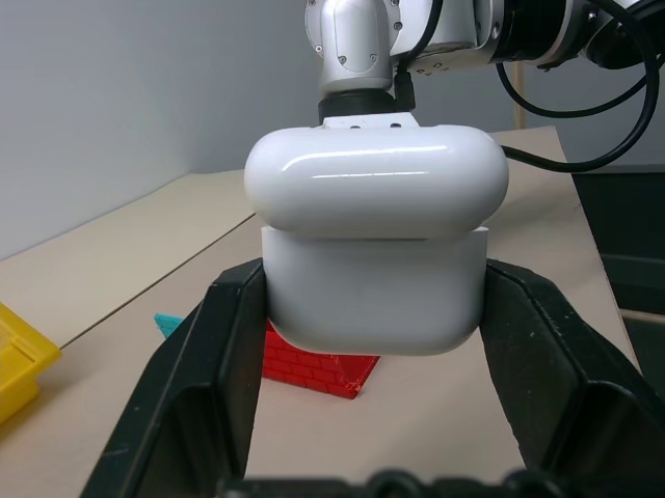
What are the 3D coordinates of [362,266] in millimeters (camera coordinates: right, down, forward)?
(6, 3, 86)

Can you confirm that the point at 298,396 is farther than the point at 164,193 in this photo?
No

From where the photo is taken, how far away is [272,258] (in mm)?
89

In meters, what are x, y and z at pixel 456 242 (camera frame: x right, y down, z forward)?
(0.025, -0.002, 0.083)

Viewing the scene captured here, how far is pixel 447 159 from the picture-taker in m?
0.073

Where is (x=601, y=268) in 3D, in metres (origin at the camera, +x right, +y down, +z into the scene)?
(0.177, 0.011, 0.268)

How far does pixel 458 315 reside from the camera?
0.087 metres

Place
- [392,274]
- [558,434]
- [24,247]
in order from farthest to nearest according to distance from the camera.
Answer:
[24,247] > [392,274] > [558,434]

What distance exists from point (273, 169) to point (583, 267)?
0.268 meters

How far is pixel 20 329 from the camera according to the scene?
256 millimetres

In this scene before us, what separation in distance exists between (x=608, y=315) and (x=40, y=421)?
0.336 meters

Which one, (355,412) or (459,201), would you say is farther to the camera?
(355,412)

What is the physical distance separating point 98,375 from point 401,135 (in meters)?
0.287

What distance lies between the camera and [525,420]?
73 millimetres

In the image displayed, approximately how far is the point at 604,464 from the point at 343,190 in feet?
0.198

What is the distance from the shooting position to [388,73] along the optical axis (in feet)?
0.789

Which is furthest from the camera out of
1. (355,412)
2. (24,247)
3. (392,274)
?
(24,247)

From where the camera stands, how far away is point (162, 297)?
14.90 inches

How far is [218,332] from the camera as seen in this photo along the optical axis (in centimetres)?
6.8

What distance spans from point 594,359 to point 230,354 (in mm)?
56

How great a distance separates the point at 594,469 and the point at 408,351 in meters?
0.038

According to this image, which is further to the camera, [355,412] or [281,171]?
[355,412]

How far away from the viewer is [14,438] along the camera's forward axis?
0.235 metres
